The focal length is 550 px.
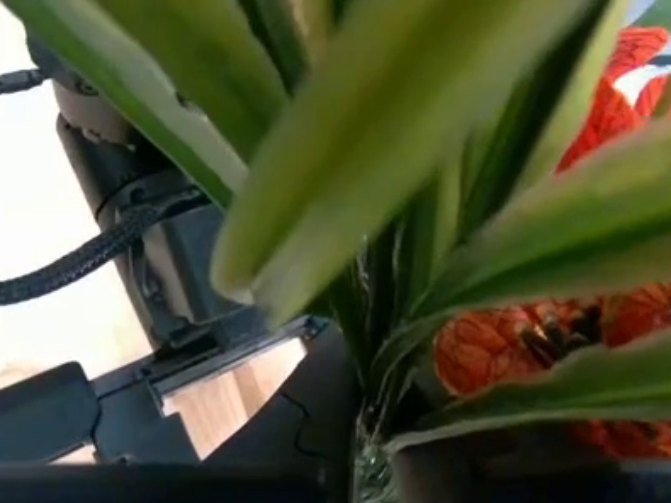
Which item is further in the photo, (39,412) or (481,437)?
(39,412)

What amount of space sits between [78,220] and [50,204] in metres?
0.02

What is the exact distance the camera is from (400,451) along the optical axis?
8.2 centimetres

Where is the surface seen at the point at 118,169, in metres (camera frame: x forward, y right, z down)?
(0.187, -0.074, -0.028)

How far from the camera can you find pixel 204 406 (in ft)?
0.94

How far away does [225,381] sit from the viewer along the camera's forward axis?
29.6 cm

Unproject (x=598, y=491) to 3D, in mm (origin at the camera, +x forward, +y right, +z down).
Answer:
(35, 17, 15)

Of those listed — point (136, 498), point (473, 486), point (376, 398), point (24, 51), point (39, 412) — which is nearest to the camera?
point (136, 498)

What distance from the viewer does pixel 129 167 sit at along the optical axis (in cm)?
18.7

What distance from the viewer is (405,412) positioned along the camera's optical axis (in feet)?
0.26

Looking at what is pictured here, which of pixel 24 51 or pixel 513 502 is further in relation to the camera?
pixel 24 51

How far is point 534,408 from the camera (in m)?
0.07

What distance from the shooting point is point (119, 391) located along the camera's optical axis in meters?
0.18

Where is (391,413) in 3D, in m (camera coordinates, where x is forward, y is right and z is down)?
(0.086, 0.009, 0.025)

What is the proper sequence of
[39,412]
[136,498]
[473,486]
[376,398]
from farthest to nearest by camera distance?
1. [39,412]
2. [376,398]
3. [473,486]
4. [136,498]

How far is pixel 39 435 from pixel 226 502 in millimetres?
159

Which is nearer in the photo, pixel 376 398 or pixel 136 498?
pixel 136 498

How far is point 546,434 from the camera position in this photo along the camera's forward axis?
63 millimetres

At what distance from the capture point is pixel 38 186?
318 millimetres

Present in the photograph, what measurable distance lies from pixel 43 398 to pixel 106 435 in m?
0.02

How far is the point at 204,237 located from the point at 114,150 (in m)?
0.06

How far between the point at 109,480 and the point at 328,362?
0.05 meters

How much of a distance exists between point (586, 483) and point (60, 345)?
0.952 feet
